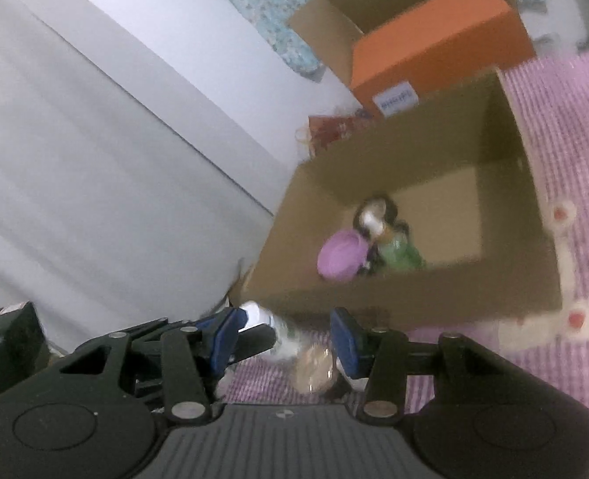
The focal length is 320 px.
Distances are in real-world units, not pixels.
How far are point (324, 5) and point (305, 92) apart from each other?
2.029 ft

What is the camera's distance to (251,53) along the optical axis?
120.6cm

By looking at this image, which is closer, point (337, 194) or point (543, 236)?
point (543, 236)

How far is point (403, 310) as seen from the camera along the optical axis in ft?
0.882

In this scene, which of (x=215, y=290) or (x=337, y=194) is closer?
(x=337, y=194)

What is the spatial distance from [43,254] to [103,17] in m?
0.833

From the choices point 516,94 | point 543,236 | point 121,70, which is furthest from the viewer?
point 121,70

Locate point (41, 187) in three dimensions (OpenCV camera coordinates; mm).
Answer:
(-879, -181, 893)

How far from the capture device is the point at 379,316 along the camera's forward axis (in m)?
0.296

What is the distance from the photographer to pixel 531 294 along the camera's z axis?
0.190m

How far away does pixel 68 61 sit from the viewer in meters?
0.930

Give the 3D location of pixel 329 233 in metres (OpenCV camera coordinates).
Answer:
(0.050, -0.009, 0.474)

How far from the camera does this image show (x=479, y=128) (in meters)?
0.311

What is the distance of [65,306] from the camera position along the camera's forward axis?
899 millimetres

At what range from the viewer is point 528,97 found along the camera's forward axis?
0.330 metres

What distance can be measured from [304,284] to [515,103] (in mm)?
380

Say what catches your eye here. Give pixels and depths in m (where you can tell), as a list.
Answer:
- clear round container (314, 368)
- purple bowl (340, 258): 0.428 m
- open cardboard box (508, 297): 0.202 m
- orange box (442, 50): 0.516 m
- green bottle (401, 252): 0.309 m

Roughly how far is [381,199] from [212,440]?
0.412 meters
